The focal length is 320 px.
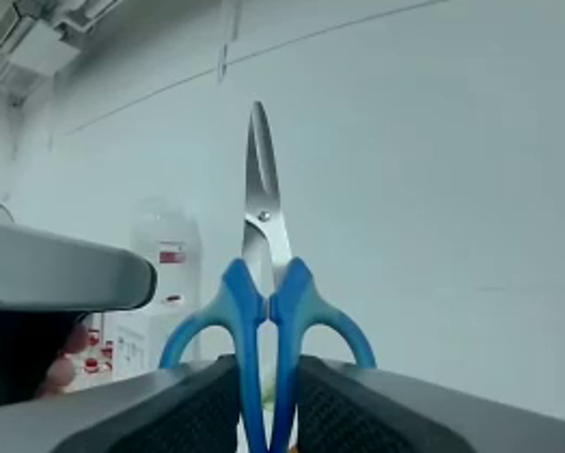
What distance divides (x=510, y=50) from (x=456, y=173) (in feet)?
1.648

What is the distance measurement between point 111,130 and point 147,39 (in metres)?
0.769

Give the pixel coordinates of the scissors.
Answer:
(264,337)

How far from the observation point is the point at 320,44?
1360 mm

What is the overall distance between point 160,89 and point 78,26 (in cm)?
109.4

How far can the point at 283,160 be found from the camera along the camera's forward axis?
4.602 ft

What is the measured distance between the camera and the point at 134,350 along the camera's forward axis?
53.98 inches

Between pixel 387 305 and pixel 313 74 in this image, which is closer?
pixel 387 305

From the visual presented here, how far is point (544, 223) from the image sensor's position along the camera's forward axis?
0.868 meters

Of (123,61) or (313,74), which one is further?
(123,61)

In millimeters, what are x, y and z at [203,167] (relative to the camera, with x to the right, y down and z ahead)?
(-416, -311, 1668)

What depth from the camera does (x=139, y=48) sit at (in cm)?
221.6

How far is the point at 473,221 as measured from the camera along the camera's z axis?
99.0cm

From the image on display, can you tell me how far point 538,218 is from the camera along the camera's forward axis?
2.889 feet

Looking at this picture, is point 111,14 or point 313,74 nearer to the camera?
point 313,74

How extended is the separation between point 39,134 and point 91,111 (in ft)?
4.794

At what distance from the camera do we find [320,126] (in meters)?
1.324

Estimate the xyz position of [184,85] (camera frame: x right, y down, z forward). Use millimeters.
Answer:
(-604, -869, 1843)
